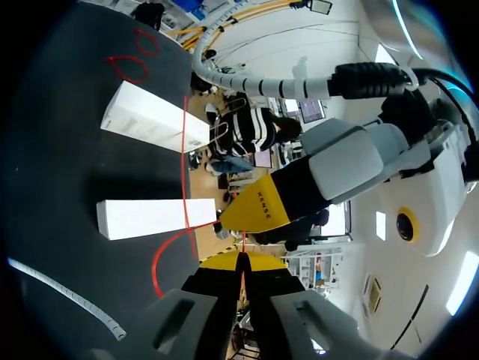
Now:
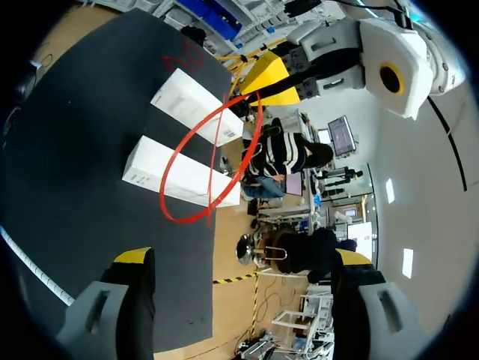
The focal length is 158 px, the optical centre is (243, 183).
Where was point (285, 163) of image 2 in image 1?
[254, 142]
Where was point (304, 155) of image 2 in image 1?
[273, 132]
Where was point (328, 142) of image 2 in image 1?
[296, 109]
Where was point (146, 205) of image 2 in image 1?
[130, 245]
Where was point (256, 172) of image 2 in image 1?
[224, 151]
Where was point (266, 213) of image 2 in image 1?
[237, 184]
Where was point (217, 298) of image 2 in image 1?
hidden
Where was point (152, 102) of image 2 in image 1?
[102, 127]
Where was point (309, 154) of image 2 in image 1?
[278, 129]
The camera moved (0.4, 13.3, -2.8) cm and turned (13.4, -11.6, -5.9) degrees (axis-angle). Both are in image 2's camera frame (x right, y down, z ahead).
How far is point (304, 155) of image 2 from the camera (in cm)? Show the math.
Match in image 1: (273, 132)
Lens distortion: small
Corrected for the turn = (273, 132) rotated by (-13.4, 11.6, 5.9) degrees = (309, 174)
Parallax in y = 174 - 155 = 19 px
Pixels from centre = 174 - 183 = -9 px
Depth = (focal length * move down - pixels from centre * move ahead) / parallax = (158 * 13.3 - (-9) * (-2.8)) / 19 = (2101.4 - 25.2) / 19 = 2076.2 / 19 = 109.3 cm
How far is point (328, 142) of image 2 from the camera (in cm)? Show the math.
Match in image 1: (296, 109)
Lens distortion: too large to triangulate
Depth ≈ 221.5 cm
